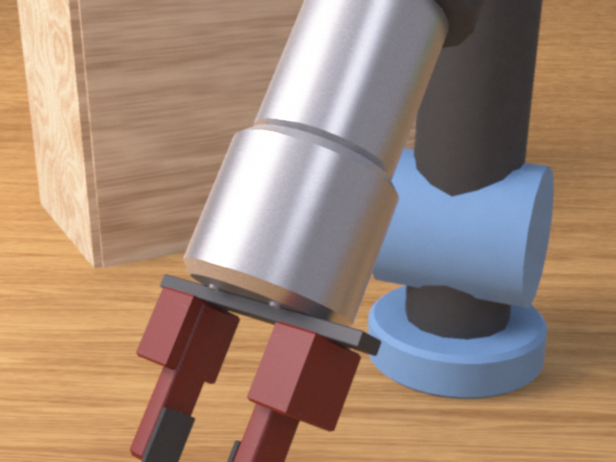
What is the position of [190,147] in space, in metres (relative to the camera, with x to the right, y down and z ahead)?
(-0.112, -0.079, 0.870)

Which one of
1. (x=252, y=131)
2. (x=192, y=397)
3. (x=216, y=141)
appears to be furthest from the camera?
(x=216, y=141)

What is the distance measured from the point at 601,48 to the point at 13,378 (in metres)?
1.579

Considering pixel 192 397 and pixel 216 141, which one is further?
pixel 216 141

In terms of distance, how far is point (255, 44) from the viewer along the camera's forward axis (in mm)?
868

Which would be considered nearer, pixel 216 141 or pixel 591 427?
pixel 591 427

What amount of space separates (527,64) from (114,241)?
0.433m

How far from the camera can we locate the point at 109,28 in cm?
79.5

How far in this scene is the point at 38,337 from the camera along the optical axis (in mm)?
739

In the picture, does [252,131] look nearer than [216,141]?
Yes

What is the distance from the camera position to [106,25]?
79.3 cm

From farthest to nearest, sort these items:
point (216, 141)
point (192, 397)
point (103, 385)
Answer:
point (216, 141) → point (103, 385) → point (192, 397)

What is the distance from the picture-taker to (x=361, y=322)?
0.761 m

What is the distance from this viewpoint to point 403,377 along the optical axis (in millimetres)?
660

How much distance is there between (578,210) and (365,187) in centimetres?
73.4

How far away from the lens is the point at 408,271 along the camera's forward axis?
0.650 meters

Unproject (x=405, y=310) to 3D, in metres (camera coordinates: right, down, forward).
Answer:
(0.075, 0.061, 0.701)

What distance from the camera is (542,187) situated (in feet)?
2.064

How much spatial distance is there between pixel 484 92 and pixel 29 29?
1.724 ft

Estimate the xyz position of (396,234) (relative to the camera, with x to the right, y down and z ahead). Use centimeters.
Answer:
(6.2, 0.2, 63.9)

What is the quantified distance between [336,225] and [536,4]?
0.342 meters

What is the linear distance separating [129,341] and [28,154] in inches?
22.28

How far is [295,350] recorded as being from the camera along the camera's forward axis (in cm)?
31.4
